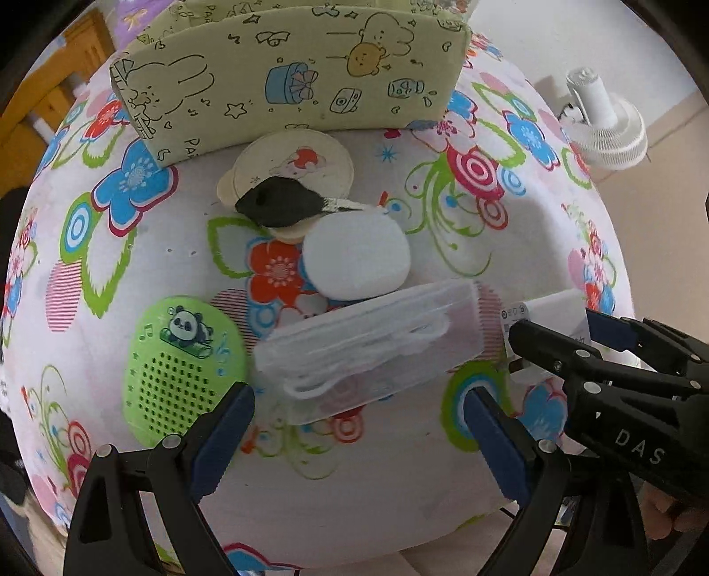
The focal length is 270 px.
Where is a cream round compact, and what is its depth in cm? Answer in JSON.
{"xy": [355, 254], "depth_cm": 13.2}
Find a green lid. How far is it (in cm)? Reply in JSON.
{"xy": [188, 352], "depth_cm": 11.7}
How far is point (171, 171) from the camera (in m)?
0.136
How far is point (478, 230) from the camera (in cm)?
16.7
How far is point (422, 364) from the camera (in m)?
0.119
